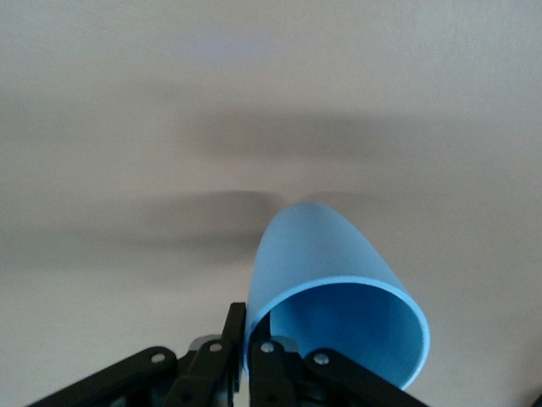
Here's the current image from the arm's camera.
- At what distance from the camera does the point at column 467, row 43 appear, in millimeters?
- Somewhere near 231 millimeters.
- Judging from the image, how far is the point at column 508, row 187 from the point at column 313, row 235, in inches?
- The distance is about 9.1 inches.
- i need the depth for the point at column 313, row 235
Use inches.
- 6.3 inches from the camera.
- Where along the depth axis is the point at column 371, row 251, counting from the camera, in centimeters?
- Roughly 15.2 centimeters from the viewpoint.
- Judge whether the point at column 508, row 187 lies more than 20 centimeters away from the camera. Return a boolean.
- true
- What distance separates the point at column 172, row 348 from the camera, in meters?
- Maybe 0.305 meters.
